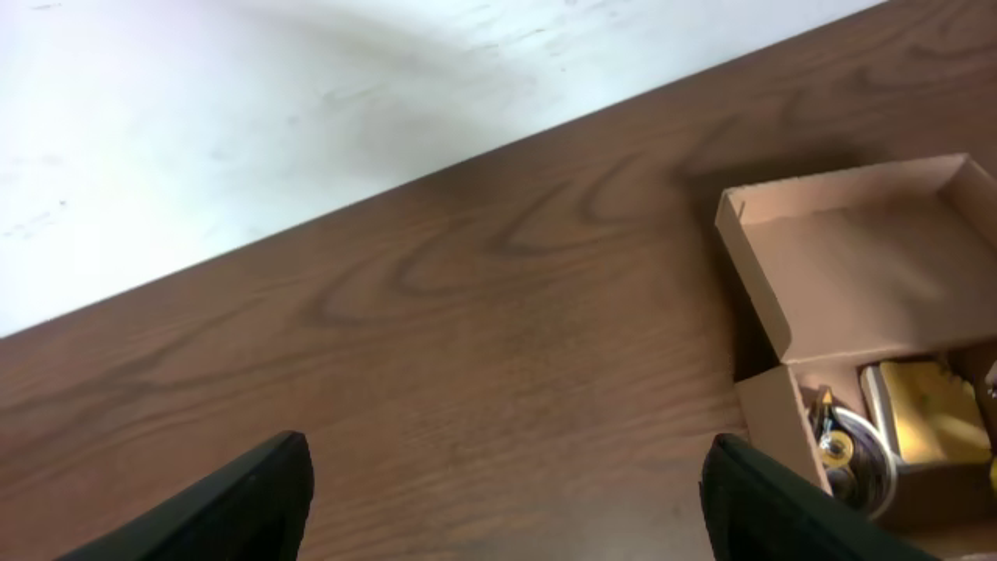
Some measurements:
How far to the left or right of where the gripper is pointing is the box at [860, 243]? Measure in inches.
It comes to 11.8 in right.
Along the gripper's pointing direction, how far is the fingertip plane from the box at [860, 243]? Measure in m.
Estimated 0.320 m.
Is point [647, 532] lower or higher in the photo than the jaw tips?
Point [647, 532] is lower in the photo.
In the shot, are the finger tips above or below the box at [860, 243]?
In the shot, the finger tips are below the box at [860, 243].
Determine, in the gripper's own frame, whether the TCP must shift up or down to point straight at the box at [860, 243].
Move down.
